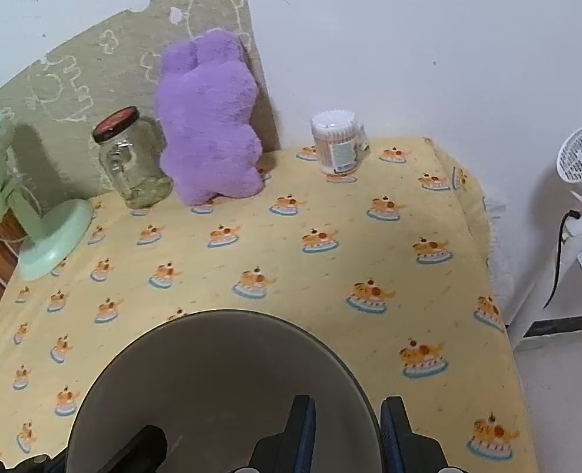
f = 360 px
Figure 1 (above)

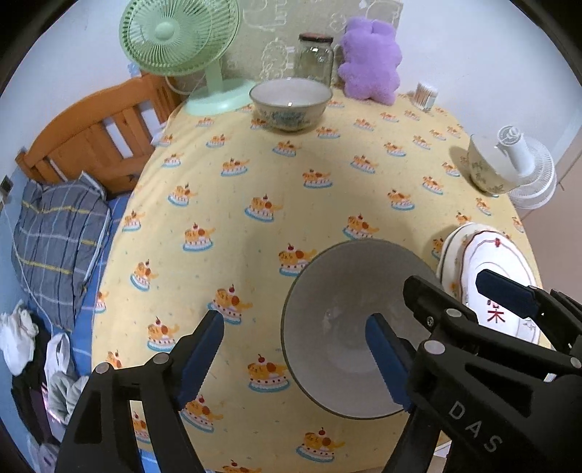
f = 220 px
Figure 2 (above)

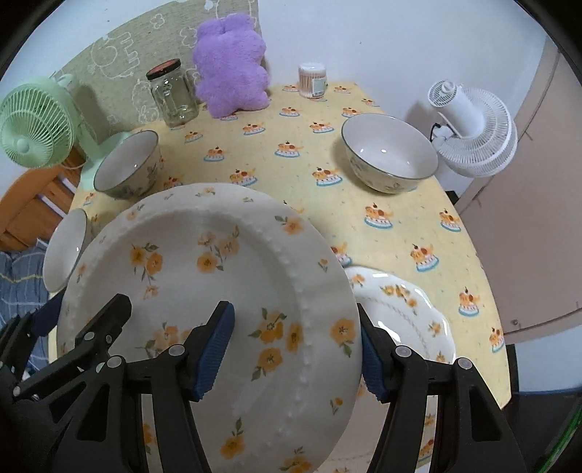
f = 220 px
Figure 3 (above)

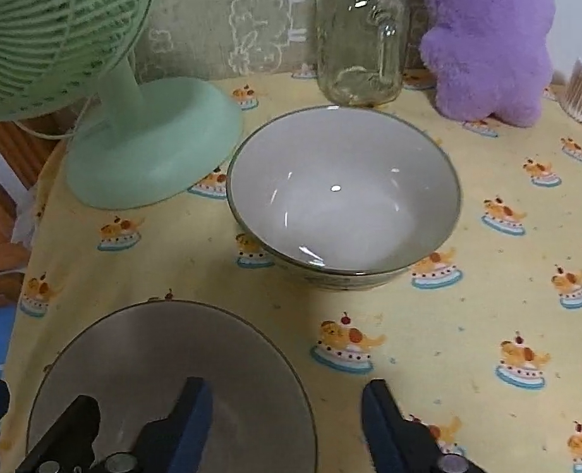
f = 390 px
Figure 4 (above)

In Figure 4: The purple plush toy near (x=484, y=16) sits 268 mm from the camera.
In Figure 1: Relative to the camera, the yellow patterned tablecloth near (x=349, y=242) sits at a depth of 370 mm.
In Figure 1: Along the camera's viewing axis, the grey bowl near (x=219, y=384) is 149 mm out.
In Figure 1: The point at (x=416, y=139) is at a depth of 495 mm.
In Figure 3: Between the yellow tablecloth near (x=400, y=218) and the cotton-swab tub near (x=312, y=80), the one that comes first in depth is the yellow tablecloth.
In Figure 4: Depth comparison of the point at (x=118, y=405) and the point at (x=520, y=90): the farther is the point at (x=520, y=90).
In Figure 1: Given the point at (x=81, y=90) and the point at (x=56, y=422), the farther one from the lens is the point at (x=81, y=90).
